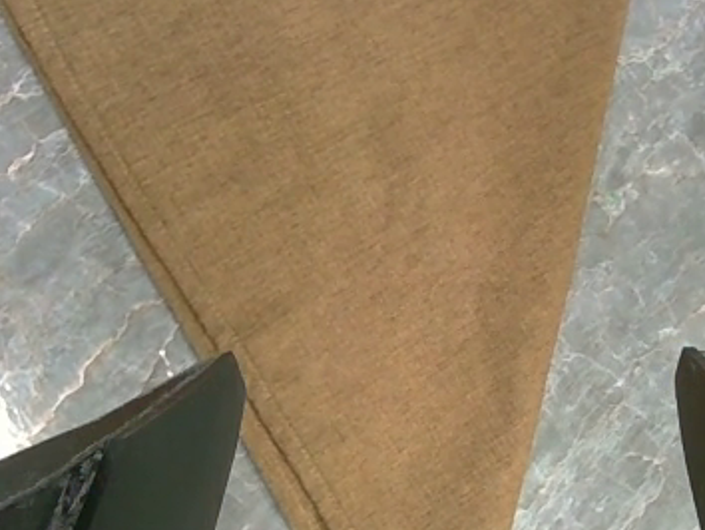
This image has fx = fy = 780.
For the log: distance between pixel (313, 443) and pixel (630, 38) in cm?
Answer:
Approximately 27.8cm.
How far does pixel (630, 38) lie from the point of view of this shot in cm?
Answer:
42.3cm from the camera.
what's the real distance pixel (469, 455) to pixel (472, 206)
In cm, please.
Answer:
That's roughly 12.4cm.
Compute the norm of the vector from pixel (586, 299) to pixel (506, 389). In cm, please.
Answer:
About 6.9cm.
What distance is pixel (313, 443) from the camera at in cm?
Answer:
Close to 36.4cm.
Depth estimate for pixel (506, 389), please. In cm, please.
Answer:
Around 38.9cm.
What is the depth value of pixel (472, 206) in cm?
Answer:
It's roughly 38.9cm from the lens.
